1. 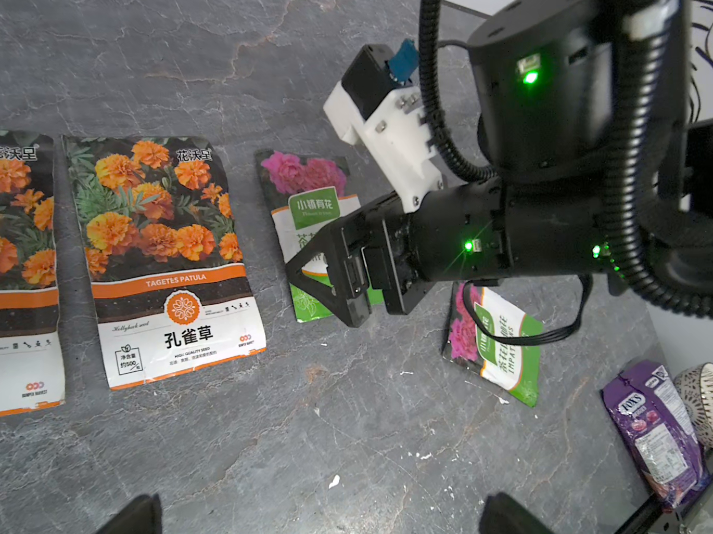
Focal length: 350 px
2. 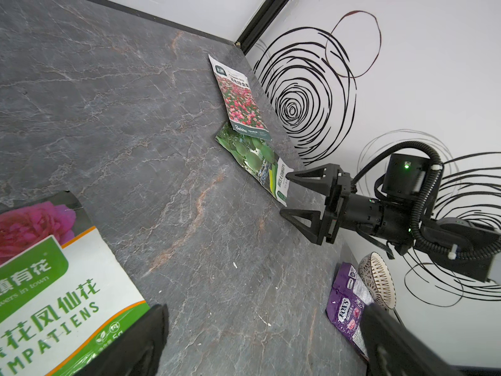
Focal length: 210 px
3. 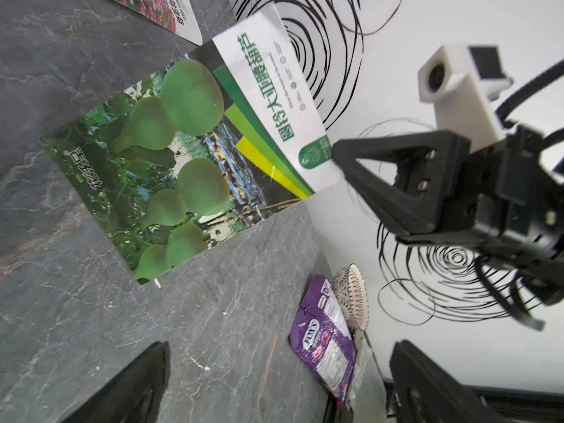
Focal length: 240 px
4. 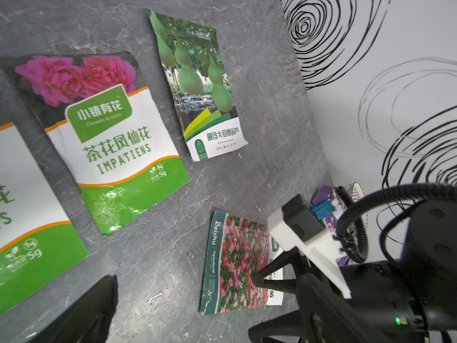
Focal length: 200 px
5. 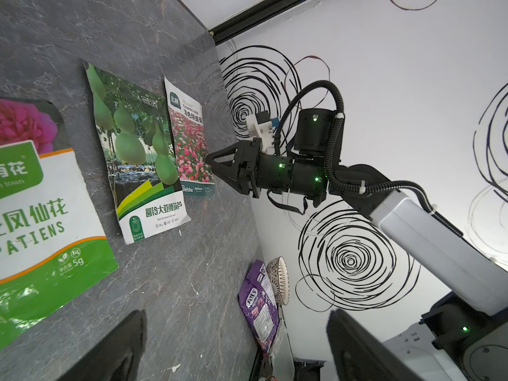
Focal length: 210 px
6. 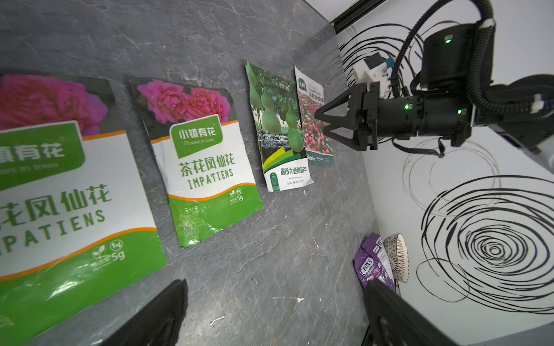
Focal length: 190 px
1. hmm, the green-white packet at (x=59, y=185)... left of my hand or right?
left
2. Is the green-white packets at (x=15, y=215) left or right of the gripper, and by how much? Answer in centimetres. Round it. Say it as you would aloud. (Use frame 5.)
fifteen centimetres left
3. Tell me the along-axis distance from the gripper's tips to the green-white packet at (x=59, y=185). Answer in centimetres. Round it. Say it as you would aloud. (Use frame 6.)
five centimetres
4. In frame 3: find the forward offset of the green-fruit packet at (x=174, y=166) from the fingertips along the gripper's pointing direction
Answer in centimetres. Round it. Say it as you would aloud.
ten centimetres
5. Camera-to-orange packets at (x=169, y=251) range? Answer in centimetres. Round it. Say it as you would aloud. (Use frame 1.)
twenty-six centimetres
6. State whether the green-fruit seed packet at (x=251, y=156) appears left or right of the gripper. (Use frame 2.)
left
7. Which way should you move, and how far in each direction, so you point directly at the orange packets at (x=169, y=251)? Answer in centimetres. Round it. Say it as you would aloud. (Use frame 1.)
eleven centimetres left, then one centimetre up
